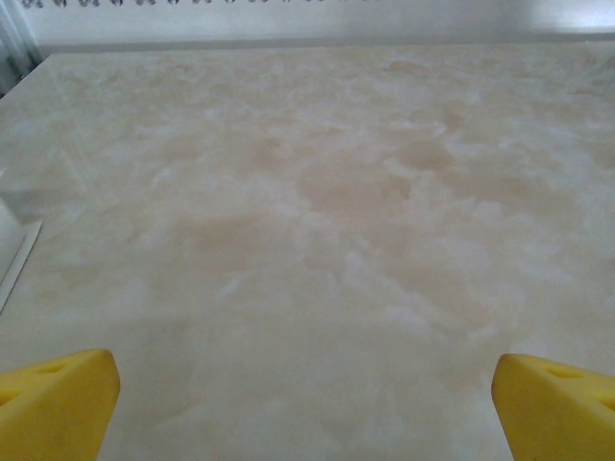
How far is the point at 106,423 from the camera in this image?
0.296 feet

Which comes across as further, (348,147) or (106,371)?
(348,147)

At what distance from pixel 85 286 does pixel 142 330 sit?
44mm

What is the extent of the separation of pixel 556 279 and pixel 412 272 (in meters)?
0.07

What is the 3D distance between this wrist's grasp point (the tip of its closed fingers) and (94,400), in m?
0.05

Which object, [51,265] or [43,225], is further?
[43,225]

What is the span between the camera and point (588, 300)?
0.18 m

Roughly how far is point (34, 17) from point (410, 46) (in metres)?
0.41

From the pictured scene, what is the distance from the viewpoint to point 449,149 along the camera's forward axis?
264mm

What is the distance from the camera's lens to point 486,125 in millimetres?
286

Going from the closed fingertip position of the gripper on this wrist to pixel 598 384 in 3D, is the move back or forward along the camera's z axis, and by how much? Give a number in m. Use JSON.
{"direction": "back", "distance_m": 0.021}

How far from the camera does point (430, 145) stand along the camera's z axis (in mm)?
269

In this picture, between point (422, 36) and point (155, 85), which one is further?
point (422, 36)

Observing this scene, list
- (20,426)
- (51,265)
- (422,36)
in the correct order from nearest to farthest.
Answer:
(20,426) < (51,265) < (422,36)

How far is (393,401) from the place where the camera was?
14.7 centimetres

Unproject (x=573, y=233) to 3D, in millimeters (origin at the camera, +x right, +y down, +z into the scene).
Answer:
(151, 0, 207)

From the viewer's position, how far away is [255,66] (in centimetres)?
36.7

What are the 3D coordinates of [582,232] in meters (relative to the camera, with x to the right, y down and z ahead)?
(0.156, 0.000, 0.208)

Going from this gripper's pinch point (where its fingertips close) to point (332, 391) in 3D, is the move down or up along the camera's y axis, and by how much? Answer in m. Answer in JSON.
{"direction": "down", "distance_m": 0.029}

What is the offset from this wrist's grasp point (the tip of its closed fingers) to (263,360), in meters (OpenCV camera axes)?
(-0.017, 0.020, 0.067)

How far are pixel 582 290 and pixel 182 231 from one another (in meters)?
0.21

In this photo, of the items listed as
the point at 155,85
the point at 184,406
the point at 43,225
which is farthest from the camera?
the point at 155,85

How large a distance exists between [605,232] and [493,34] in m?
0.31

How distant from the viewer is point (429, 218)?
0.714 feet

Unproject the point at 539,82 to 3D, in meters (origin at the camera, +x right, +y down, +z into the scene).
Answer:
(0.213, -0.136, 0.334)

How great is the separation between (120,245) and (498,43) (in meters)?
0.42

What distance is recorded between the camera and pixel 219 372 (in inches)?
6.19
